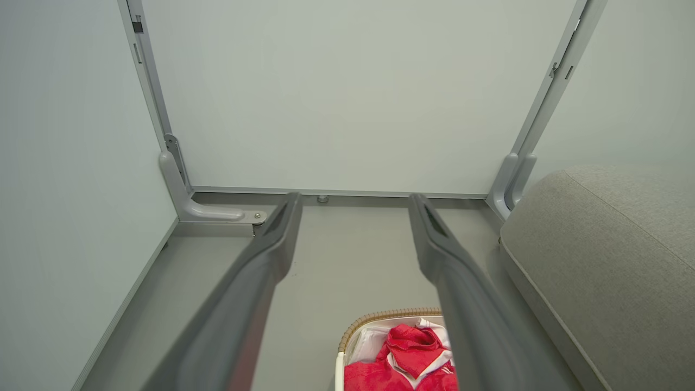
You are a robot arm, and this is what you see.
Measured from the camera, the farther of the spot at pixel (481,229) and the spot at pixel (314,292) is the spot at pixel (481,229).
As the crow flies, the spot at pixel (636,275) to the spot at pixel (314,292) is 22.6 inches.
The scene depth at the spot at pixel (583,305) is 17.2 inches.
The camera sees the spot at pixel (595,261) at a depth of 16.7 inches.
